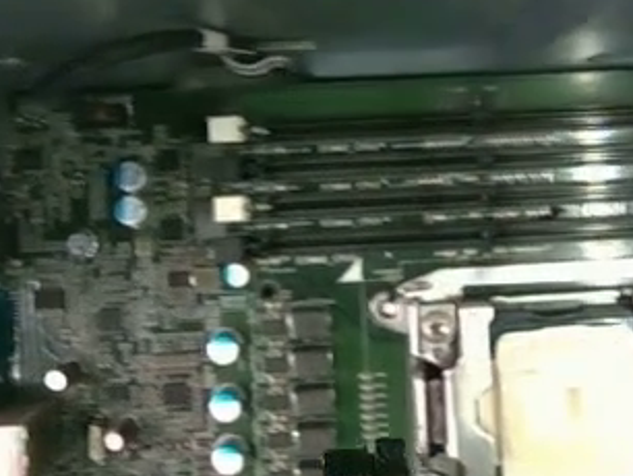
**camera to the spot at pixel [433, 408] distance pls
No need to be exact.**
That's 23 cm.

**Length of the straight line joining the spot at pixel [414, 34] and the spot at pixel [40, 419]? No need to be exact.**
approx 13 cm

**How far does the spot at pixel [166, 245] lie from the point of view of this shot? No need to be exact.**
Around 22 cm.

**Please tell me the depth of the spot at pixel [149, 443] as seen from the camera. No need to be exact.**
Around 23 cm.

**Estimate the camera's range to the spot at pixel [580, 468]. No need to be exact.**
Its depth is about 22 cm.

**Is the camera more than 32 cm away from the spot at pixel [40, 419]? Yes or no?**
no

